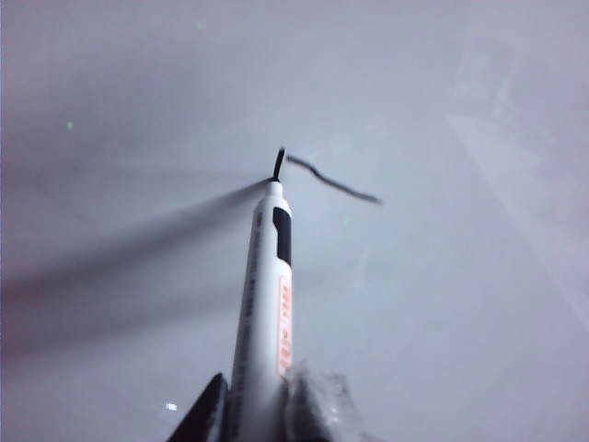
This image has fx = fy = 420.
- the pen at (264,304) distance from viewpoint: 10.3 centimeters.
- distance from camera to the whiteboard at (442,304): 19.5 centimeters.
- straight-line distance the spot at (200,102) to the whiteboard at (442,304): 14.0 centimeters.
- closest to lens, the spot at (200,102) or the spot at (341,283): The spot at (200,102).
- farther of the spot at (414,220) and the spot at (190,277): The spot at (190,277).
